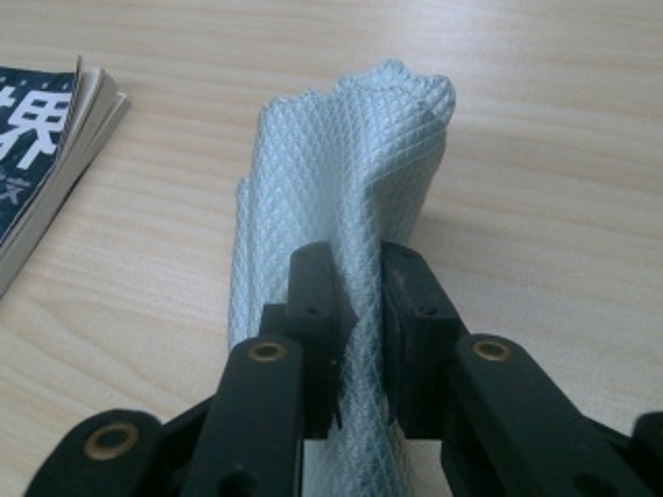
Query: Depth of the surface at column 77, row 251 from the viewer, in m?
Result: 0.171
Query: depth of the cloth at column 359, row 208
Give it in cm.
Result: 9.1
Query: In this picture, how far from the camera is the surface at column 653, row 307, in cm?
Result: 13.5
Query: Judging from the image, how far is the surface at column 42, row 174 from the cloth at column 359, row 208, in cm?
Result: 14.9
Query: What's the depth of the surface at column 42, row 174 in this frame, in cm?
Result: 17.4
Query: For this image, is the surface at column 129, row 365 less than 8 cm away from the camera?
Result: no
